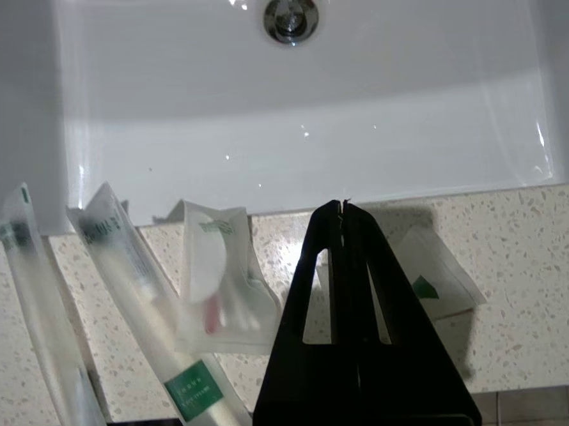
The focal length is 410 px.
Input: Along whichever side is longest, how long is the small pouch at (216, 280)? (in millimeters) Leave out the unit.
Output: 94
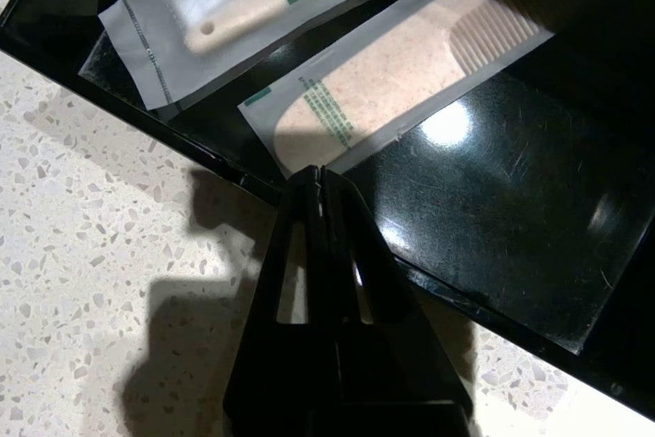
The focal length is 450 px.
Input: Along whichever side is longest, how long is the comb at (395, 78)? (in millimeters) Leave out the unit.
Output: 88
